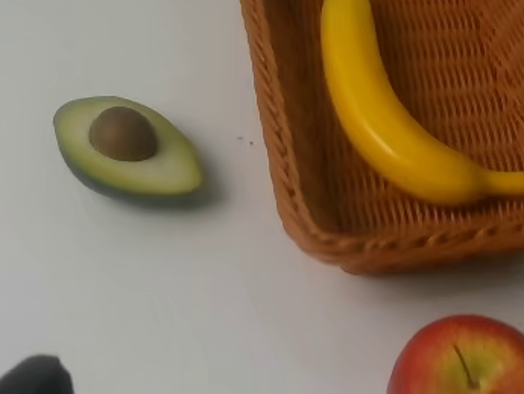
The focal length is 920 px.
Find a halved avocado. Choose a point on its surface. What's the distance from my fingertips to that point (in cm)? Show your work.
Where the fingertips would meet: at (372, 380), depth ≈ 12.4 cm
Halved avocado: at (122, 149), depth ≈ 52.2 cm
Ahead = object depth - fingertip depth = 52.2 - 12.4 = 39.8 cm
Right of the fingertips ≈ -13.0 cm
Down from the fingertips ≈ -3.3 cm
Straight-line distance = √(ahead² + right² + down²) = √(39.8² + (-13.0)² + (-3.3)²) = 42.0 cm
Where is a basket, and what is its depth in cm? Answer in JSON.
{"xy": [480, 55], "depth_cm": 62.1}
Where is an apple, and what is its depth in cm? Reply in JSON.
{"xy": [470, 387], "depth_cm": 42.6}
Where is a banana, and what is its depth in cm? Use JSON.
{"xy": [400, 149], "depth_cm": 52.4}
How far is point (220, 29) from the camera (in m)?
0.634
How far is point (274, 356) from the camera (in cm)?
49.6
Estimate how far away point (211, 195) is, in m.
0.553
